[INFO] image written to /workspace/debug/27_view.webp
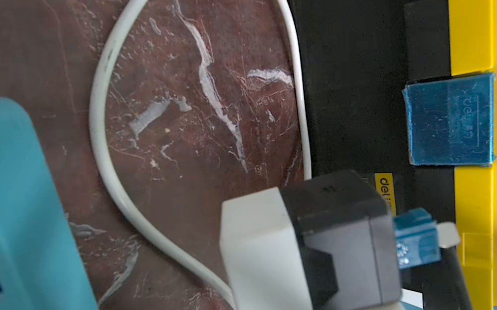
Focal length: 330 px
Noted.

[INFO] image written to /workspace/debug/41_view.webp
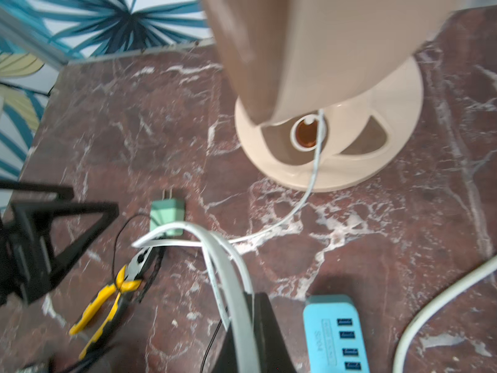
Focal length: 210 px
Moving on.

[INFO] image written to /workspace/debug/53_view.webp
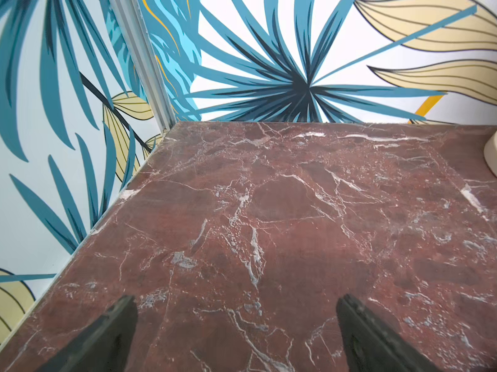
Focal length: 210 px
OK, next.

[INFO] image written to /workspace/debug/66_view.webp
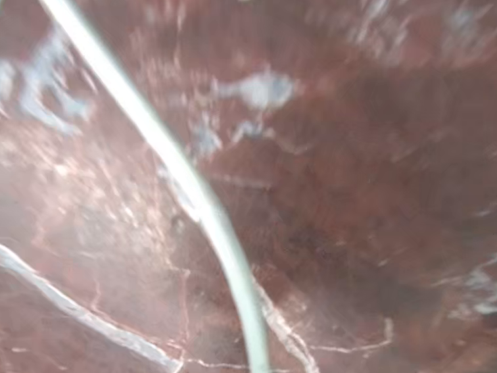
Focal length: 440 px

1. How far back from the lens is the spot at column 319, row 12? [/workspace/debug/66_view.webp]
11.2 cm
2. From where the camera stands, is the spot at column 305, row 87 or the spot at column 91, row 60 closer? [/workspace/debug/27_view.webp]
the spot at column 91, row 60
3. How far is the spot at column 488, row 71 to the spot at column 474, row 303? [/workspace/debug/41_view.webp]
22.5 cm
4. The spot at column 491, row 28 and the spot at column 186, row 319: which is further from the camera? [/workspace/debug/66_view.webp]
the spot at column 186, row 319
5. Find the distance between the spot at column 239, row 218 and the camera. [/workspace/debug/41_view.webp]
27.9 cm
